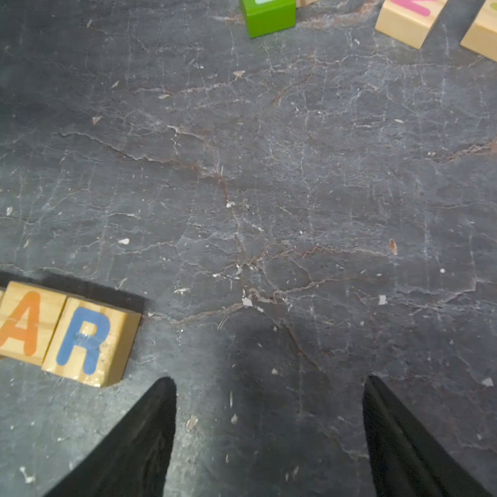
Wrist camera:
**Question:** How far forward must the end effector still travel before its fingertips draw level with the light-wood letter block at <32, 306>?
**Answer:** 1.5 in forward.

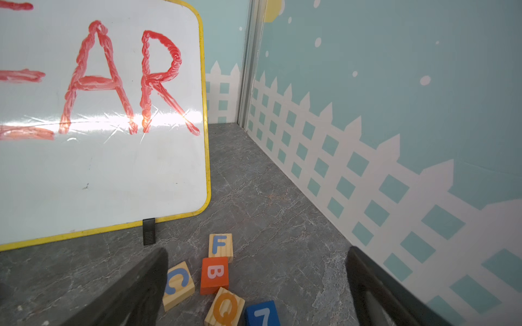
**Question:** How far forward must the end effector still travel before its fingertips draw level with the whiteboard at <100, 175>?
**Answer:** 4.5 in forward.

